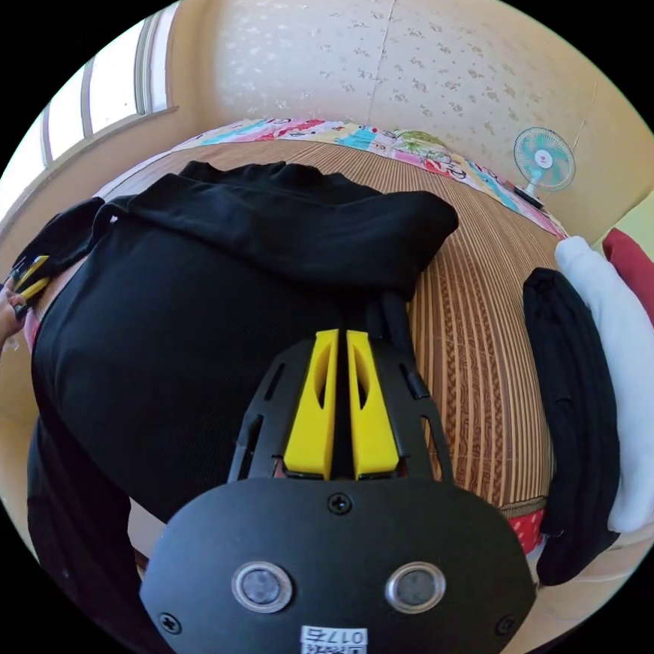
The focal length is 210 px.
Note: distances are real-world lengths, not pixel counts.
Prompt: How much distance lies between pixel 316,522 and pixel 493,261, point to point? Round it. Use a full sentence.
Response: From pixel 316,522 to pixel 493,261 it is 42 centimetres.

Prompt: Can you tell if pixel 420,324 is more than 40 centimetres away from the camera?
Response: no

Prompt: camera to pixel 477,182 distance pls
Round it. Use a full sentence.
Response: From the lens, pixel 477,182 is about 65 centimetres away.

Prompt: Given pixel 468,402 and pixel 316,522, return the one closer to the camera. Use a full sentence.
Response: The nearer to the camera, of pixel 468,402 and pixel 316,522, is pixel 316,522.

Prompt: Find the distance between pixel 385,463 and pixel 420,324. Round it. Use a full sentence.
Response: The 3D distance between pixel 385,463 and pixel 420,324 comes to 16 centimetres.

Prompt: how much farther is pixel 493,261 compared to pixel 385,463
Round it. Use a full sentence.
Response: Seen from the camera, pixel 493,261 lies further off than pixel 385,463 by about 23 centimetres.

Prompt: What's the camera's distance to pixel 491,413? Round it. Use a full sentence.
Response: From where the picture was taken, pixel 491,413 is about 15 centimetres away.

